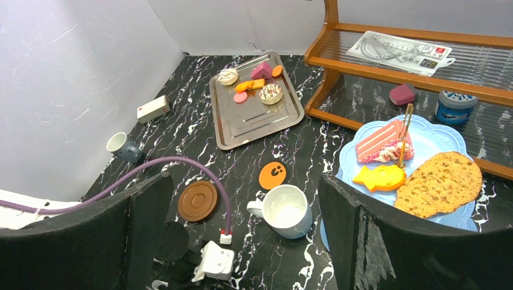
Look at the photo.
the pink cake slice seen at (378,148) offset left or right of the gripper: right 6.7 in
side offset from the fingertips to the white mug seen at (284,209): right 2.6 in
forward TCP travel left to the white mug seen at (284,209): 6.4 in
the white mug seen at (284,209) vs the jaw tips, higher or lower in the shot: lower
